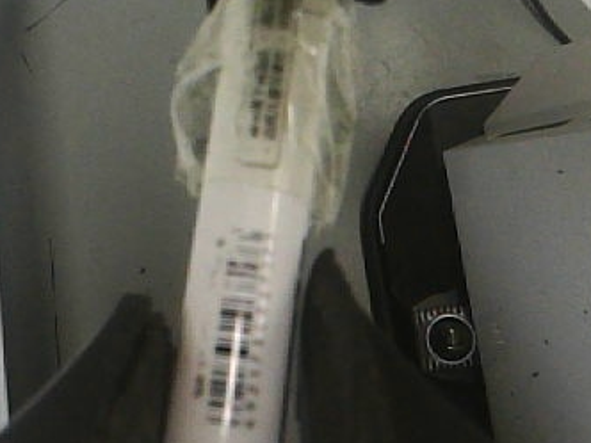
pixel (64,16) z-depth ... 44.5 inches
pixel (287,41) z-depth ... 4.6 inches
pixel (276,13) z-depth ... 4.6 inches
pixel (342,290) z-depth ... 4.5 inches
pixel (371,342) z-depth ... 4.0 inches
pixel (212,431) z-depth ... 4.1 inches
